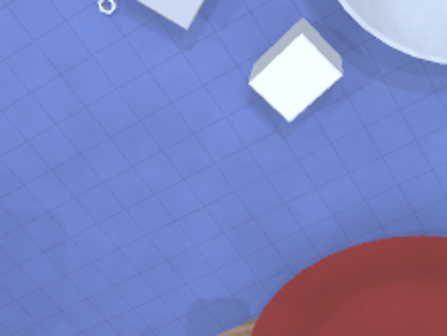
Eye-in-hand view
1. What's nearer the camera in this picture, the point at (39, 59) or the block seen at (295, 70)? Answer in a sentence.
The block seen at (295, 70) is closer to the camera.
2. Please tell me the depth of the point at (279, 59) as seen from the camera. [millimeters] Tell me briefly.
Roughly 362 millimeters from the viewpoint.
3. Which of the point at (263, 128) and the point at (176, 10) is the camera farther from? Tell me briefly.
The point at (263, 128), by depth.
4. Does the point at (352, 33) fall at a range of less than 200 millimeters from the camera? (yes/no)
no
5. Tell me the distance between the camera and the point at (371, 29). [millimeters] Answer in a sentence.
It's roughly 340 millimeters from the lens.
